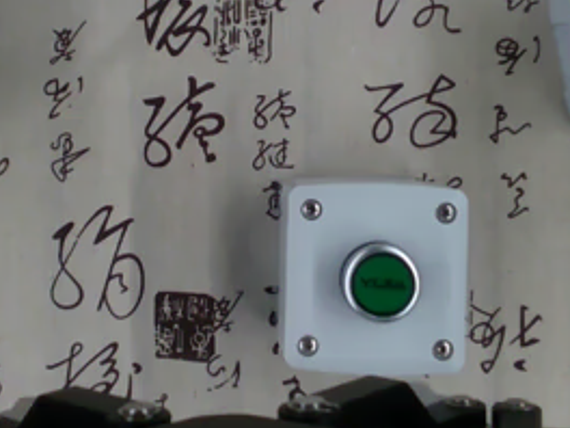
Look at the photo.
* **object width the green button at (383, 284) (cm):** 2.4
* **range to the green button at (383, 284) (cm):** 36.3
